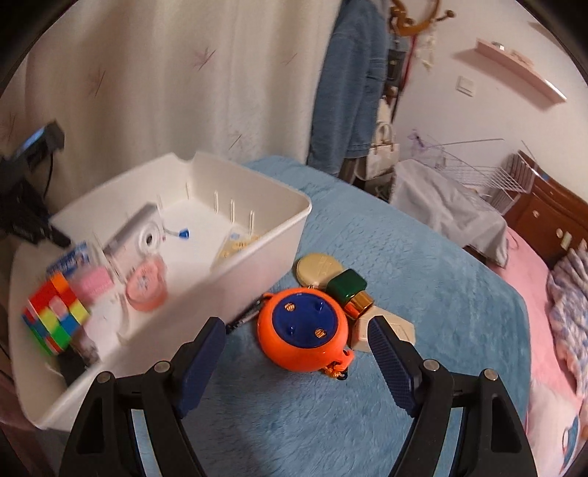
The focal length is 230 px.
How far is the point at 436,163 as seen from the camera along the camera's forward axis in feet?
2.980

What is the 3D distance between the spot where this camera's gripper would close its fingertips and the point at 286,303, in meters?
0.061

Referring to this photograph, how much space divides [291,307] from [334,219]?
192mm

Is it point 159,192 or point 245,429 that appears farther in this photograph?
point 159,192

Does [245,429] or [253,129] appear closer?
[245,429]

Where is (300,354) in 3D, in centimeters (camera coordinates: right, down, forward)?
(0.2, 7.1, 15.8)

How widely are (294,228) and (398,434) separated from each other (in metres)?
0.207

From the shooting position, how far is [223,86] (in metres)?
0.307

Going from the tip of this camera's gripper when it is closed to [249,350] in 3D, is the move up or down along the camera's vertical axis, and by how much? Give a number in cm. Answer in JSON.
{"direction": "down", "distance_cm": 4.4}

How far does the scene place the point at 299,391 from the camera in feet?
0.538

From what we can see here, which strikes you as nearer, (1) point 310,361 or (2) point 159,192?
(1) point 310,361

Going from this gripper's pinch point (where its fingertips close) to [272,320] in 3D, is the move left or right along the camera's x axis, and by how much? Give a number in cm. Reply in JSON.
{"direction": "left", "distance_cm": 2.1}

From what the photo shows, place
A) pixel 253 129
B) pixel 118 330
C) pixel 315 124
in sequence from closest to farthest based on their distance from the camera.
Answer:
pixel 118 330, pixel 253 129, pixel 315 124

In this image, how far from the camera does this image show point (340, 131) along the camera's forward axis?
587 millimetres

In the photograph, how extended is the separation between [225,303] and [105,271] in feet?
0.553

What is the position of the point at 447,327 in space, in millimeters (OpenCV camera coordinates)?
(182, 83, 222)

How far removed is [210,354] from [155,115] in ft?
1.245

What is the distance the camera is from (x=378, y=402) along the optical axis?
16.0cm

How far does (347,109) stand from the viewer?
0.550 m

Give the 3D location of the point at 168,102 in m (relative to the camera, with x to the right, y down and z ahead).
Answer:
(-0.221, -0.269, 0.273)

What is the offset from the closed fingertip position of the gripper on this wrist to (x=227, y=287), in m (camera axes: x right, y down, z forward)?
(-0.050, -0.016, 0.025)

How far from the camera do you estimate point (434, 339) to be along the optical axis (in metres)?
0.209

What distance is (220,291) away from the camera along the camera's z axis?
14.9 cm

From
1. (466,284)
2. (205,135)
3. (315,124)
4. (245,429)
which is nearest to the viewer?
(245,429)

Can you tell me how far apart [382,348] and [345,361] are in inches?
3.38

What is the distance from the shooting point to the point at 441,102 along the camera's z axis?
0.719m

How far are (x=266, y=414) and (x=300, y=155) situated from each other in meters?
0.540
